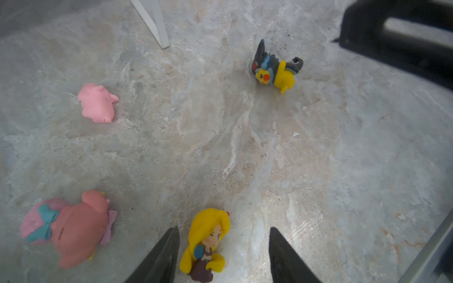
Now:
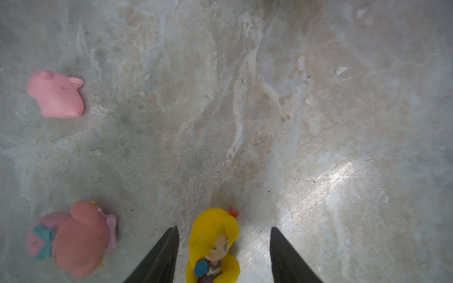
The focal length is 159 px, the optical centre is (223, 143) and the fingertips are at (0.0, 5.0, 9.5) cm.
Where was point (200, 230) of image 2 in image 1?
[203, 218]
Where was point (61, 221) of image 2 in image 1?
[63, 206]
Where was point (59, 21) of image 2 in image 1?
[111, 56]
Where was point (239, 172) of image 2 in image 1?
[230, 186]
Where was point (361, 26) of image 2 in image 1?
[305, 114]
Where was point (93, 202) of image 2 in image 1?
[102, 193]
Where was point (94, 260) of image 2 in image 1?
[89, 249]
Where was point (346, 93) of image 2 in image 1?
[298, 147]
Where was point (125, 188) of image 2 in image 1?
[131, 187]
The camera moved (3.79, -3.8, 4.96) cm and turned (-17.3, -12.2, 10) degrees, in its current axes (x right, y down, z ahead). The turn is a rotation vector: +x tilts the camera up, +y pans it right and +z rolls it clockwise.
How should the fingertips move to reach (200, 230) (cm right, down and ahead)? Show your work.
Same point in image 1: (203, 218)
Lens distortion: small
With the camera's turn undone = (203, 218) rotated by (17.3, 12.2, -10) degrees = (246, 165)
Disparity in y = 165 - 230 = -65 px
Pixels from centre = 165 - 143 = 22 px
Depth = (focal length * move down - pixels from centre * move ahead) / disparity = (159 * (-3.8) - 22 * 4.96) / (-65) = (-604.2 - 109.12) / (-65) = -713.32 / (-65) = 11.0 cm
Right of the camera: about -1.6 cm
Down from the camera: about 5.6 cm
Offset = (right, down, depth) - fingertips = (-1.6, 5.6, 11.0) - (0.0, 5.0, 9.5) = (-1.6, 0.6, 1.5) cm
If I closed now, would that point be between the fingertips? maybe
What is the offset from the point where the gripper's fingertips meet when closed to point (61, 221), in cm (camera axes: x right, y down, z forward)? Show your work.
Same point in image 1: (63, 206)
Lens distortion: small
With the camera's turn undone = (63, 206) rotated by (17.3, 12.2, -10) degrees = (135, 168)
Disparity in x = 135 - 61 = 74 px
Pixels from centre = 135 - 223 = -88 px
Depth = (focal length * move right - pixels from centre * move ahead) / disparity = (159 * 3.79 - (-88) * 4.96) / 74 = (602.61 - (-436.48)) / 74 = 1039.09 / 74 = 14.0 cm
Right of the camera: about -14.4 cm
Down from the camera: about 6.5 cm
Offset = (right, down, depth) - fingertips = (-14.4, 6.5, 14.0) - (0.0, 5.0, 9.5) = (-14.4, 1.5, 4.5) cm
If I closed now, would that point be between the fingertips? no
